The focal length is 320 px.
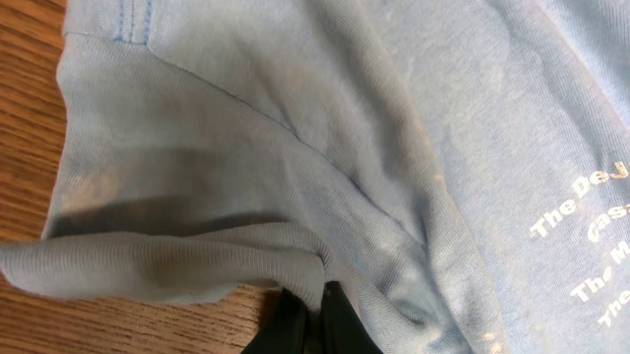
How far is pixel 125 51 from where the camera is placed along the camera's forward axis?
96mm

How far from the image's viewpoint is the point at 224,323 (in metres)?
0.122

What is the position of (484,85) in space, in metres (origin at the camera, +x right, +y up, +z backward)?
(0.063, 0.035, -0.119)

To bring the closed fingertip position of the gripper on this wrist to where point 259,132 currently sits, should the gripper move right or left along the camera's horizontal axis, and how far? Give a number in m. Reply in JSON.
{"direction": "left", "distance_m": 0.018}

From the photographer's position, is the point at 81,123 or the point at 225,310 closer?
the point at 81,123

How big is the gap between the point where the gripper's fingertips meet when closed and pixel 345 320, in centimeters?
3.0

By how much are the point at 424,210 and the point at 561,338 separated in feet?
0.323

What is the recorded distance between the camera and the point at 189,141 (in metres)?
0.105

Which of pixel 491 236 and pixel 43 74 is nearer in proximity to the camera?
pixel 43 74

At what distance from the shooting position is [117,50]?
95 mm

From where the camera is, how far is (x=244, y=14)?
3.98 inches

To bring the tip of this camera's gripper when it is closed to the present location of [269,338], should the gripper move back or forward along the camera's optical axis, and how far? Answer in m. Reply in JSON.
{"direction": "back", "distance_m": 0.036}

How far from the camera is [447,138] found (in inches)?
4.60

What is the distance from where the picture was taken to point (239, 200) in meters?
0.110

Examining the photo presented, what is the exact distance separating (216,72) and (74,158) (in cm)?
5.3

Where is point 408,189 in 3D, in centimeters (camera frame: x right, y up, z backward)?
(3.3, -0.4, -11.3)

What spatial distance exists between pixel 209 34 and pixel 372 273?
9.8 centimetres

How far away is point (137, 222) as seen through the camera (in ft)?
0.346

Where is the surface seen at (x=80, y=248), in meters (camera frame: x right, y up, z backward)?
(-0.071, -0.021, -0.095)

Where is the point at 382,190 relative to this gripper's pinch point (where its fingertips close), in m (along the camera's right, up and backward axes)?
(0.024, 0.029, -0.018)

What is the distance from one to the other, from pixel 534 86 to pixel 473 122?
0.093 ft

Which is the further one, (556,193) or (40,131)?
(556,193)

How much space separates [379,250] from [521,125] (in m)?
0.076

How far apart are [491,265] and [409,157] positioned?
0.190 feet

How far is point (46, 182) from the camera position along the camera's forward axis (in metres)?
0.107
